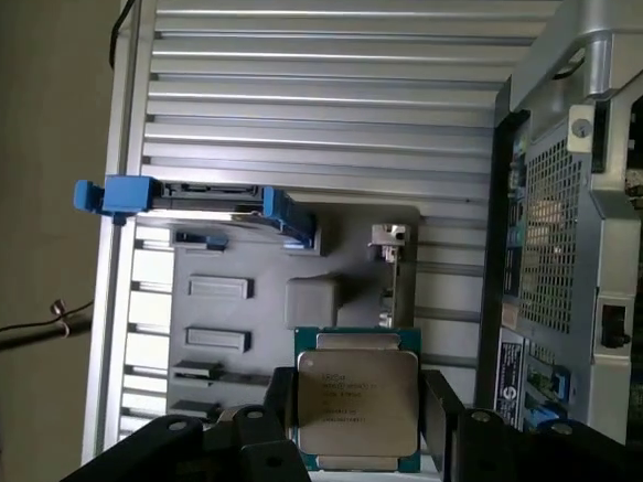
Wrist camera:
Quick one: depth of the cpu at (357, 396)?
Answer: about 13.4cm
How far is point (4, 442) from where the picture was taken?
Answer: about 133.7cm
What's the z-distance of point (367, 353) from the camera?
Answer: about 13.7cm
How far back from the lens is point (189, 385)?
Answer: about 36.5cm
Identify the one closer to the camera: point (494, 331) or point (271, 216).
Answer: point (271, 216)
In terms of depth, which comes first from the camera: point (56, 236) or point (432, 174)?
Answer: point (432, 174)
